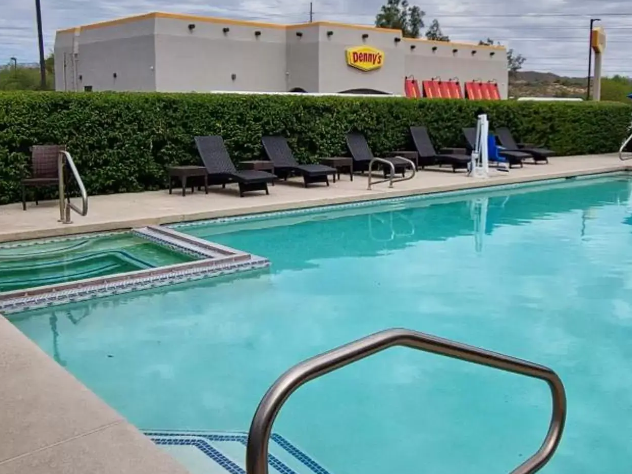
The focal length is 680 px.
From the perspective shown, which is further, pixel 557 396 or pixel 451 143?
pixel 451 143

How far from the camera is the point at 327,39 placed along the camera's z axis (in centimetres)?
3276

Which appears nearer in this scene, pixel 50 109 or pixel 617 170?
pixel 50 109

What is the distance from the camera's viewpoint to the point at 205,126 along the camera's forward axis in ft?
40.6

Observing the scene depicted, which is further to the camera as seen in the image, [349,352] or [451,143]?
[451,143]

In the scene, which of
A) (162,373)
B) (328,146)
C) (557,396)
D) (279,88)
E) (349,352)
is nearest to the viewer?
(349,352)

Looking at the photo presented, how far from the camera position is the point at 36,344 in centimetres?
556

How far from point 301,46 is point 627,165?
2091 cm

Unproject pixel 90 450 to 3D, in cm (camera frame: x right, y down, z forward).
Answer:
(-94, 90, 323)

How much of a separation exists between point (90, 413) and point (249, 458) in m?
2.41

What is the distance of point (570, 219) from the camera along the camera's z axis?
35.3 feet

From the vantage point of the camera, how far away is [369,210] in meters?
11.3

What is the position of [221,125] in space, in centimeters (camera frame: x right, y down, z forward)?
(-160, -205, 1256)

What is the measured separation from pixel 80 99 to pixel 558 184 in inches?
377

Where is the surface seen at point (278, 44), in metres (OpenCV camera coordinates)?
(-1.73, -9.91, 34.81)

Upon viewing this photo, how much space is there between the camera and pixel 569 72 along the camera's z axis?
6479 cm

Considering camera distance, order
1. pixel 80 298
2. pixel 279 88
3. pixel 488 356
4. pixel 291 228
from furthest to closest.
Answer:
1. pixel 279 88
2. pixel 291 228
3. pixel 80 298
4. pixel 488 356

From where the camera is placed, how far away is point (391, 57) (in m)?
35.2

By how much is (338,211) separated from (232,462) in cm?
744

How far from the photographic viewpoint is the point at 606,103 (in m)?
19.7

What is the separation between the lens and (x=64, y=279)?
760 cm

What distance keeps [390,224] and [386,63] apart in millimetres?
26315

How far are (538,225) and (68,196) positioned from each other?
7217 millimetres
